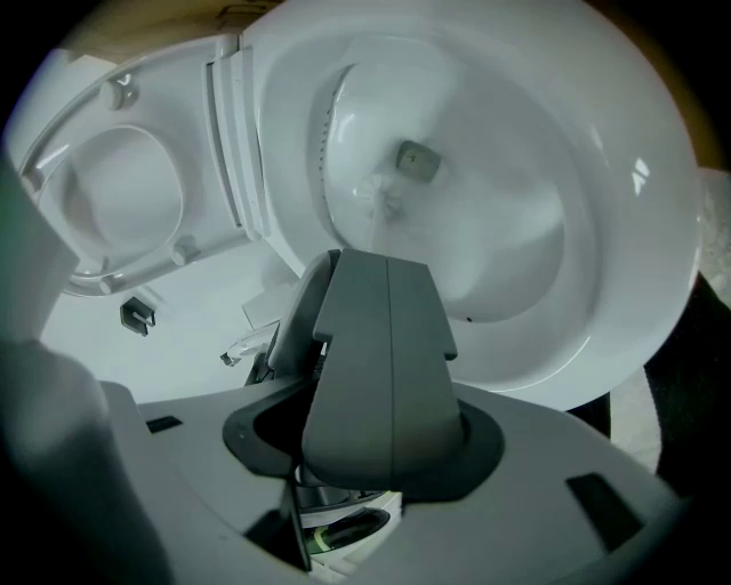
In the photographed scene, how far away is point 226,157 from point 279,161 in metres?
0.099

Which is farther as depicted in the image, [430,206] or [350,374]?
[430,206]

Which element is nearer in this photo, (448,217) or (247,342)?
(448,217)

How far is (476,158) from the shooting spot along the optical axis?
19.0 centimetres

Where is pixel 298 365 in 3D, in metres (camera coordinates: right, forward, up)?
(-0.038, 0.091, -0.042)

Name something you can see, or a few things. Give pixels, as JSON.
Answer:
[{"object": "bowl", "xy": [595, 206]}]

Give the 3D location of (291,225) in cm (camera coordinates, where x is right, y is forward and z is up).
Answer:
(-13.3, 28.5, 12.0)

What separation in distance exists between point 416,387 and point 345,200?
0.355 meters

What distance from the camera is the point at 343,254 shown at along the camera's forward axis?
0.375 ft

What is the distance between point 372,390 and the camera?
0.062 metres

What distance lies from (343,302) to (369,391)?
47 millimetres

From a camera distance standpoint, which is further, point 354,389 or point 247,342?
point 247,342

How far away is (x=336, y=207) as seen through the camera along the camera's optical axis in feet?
1.086

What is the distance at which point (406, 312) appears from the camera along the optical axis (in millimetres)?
93

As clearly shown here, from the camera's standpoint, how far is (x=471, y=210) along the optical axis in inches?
9.74

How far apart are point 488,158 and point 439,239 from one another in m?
0.153

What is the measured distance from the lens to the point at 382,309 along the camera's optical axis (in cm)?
9.3

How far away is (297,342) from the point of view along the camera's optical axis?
9.1 cm
